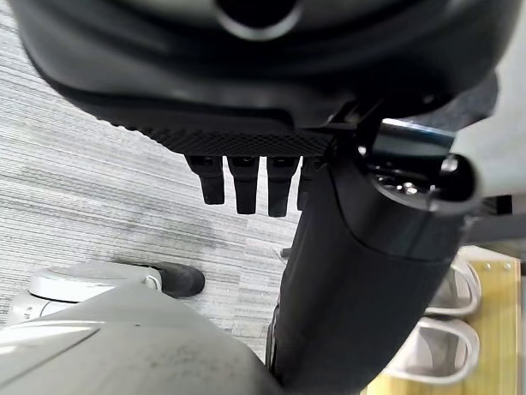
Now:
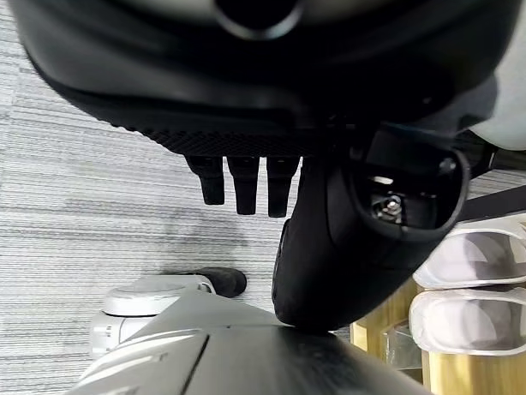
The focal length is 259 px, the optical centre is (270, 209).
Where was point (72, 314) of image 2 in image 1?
[6, 291]
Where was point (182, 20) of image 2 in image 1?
on the gripper
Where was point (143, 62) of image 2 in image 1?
on the gripper
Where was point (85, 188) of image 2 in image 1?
[46, 158]
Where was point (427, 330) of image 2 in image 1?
hidden
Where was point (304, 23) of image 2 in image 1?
on the gripper
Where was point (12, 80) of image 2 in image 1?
out of view
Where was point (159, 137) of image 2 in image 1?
on the gripper
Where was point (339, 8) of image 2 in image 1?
on the gripper
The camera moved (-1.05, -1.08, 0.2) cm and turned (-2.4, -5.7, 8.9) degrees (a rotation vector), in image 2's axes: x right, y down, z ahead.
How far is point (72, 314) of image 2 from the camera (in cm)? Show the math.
Same point in image 1: (6, 291)
Lens distortion: small
With the camera's turn undone = (6, 291) rotated by (2.4, 5.7, -8.9) degrees = (70, 307)
Disparity in y = 307 - 314 = -7 px, too small to triangulate
Estimated depth: about 48.7 cm
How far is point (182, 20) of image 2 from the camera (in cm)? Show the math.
Same point in image 1: it moves with the camera, so can't triangulate
Estimated depth: about 3.9 cm
